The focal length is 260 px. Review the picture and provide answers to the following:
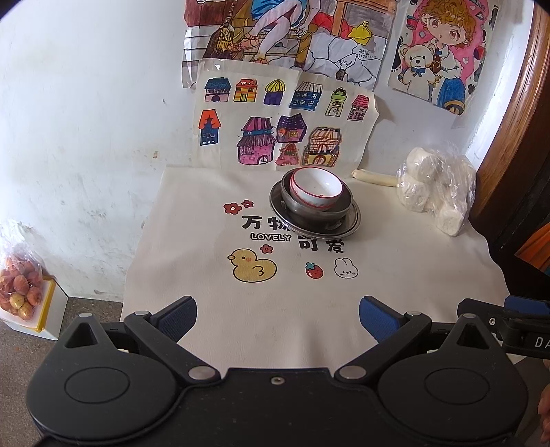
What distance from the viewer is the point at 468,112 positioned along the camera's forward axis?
476mm

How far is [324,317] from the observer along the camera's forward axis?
336mm

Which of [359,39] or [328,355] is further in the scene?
[359,39]

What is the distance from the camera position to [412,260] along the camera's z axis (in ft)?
1.44

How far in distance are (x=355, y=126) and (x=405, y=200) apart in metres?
0.20

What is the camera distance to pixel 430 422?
37 millimetres

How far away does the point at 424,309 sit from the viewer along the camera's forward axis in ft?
1.19

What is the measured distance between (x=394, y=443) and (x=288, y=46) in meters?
0.51

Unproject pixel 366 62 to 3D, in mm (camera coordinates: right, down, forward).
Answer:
(171, -339, 397)

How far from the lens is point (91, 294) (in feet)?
2.79

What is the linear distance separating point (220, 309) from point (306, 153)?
0.38m

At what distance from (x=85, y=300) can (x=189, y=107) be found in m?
0.98

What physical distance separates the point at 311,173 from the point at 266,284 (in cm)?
21.5

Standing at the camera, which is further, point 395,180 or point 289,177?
point 395,180

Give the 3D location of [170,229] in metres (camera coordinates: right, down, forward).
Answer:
(-0.178, -0.012, 0.398)

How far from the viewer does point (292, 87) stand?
1.403 ft

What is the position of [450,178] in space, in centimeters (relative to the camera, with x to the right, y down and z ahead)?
(37.5, -12.5, 46.1)

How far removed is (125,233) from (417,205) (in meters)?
0.77

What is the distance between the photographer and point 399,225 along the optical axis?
502mm

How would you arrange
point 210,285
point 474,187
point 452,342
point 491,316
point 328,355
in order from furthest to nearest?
point 474,187
point 210,285
point 328,355
point 491,316
point 452,342

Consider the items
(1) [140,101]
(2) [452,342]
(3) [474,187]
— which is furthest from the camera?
(3) [474,187]

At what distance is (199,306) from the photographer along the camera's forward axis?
0.32m

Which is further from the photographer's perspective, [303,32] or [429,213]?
[429,213]
